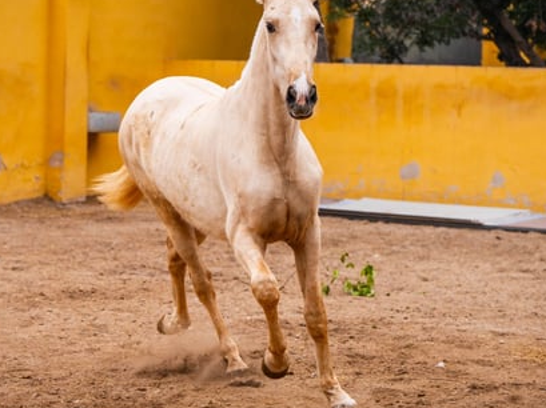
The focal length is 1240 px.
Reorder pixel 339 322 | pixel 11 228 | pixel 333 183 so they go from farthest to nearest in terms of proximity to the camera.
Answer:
pixel 333 183, pixel 11 228, pixel 339 322

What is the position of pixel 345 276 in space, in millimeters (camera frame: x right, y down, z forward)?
(559, 564, 9646)

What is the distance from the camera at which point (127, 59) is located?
14909 mm

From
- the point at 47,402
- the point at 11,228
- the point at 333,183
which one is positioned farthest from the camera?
the point at 333,183

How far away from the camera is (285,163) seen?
5.57m

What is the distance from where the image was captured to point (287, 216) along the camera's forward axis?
561 cm

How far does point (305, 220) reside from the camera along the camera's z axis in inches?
222

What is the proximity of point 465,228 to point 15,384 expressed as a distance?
6901 mm

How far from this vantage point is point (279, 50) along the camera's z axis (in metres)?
5.13

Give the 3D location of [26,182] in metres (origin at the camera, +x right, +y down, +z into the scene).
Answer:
(-2.76, -0.25, 13.76)

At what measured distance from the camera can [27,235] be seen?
11.6m

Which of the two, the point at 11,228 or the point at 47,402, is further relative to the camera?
the point at 11,228

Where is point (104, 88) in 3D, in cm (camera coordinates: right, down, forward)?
(-199, -136, 1458)

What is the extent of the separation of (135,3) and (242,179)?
9762 mm

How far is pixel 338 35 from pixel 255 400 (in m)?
12.0

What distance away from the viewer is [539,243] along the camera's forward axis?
37.5 ft

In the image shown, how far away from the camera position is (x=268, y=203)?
5565mm

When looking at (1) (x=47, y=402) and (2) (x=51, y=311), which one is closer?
(1) (x=47, y=402)

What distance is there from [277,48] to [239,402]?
1814mm

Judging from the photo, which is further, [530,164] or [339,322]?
[530,164]

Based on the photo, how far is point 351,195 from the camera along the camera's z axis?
46.5ft

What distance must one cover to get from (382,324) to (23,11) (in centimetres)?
740

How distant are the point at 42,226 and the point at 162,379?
6125mm
